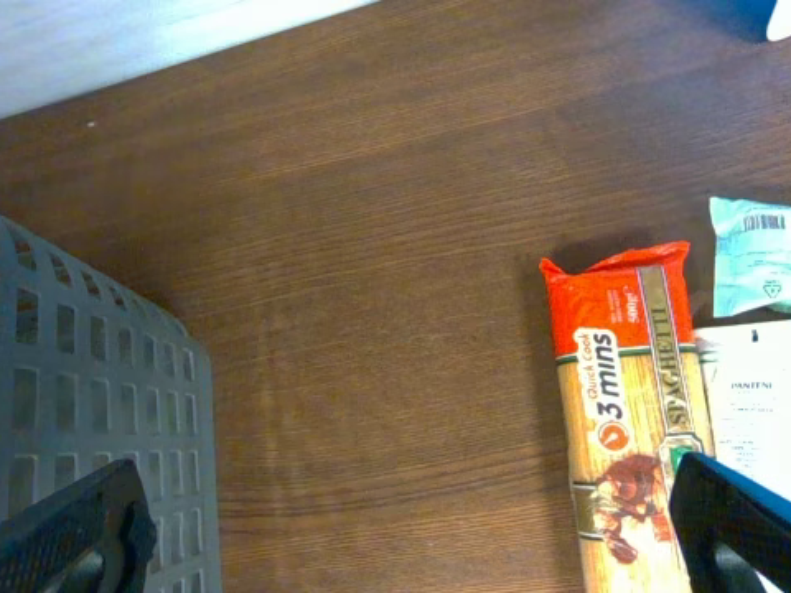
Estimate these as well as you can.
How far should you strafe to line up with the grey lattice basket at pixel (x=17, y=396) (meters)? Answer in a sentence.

The TCP must translate sideways to align with the grey lattice basket at pixel (x=17, y=396), by 0.158 m to the left.

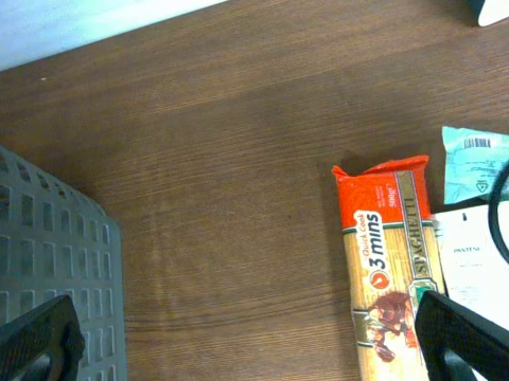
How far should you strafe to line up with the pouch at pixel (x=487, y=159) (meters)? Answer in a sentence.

The TCP must translate sideways to align with the pouch at pixel (x=487, y=159), by 0.227 m to the right.

